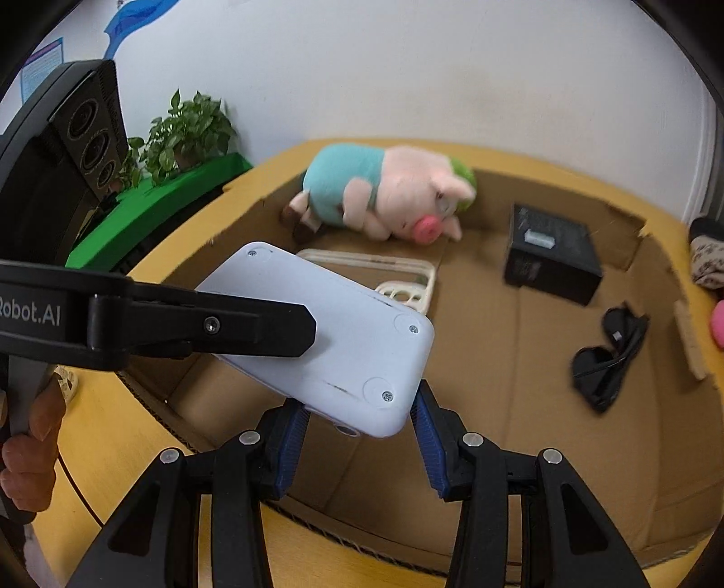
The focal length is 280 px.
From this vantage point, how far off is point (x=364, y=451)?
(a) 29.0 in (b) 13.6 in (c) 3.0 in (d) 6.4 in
(d)
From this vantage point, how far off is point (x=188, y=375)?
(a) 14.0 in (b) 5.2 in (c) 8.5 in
(c)
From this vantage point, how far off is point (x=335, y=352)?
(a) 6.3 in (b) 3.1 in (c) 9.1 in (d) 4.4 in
(d)
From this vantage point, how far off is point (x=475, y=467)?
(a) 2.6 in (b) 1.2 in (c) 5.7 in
(a)
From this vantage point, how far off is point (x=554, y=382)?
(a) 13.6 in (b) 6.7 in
(b)
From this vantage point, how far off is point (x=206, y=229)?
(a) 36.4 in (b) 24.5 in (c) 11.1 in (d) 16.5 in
(d)
